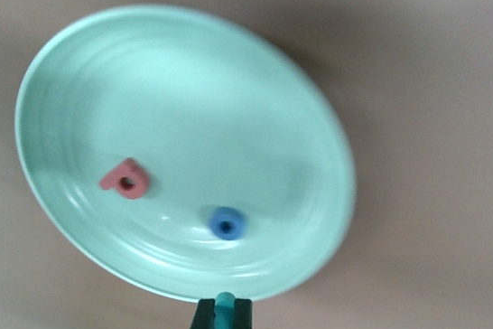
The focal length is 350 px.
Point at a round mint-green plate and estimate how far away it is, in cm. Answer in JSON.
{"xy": [315, 118], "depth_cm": 17.8}
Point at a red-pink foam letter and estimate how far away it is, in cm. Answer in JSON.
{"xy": [125, 179], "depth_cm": 23.3}
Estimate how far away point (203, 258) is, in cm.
25.7
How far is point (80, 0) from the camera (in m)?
0.180
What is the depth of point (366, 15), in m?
0.162
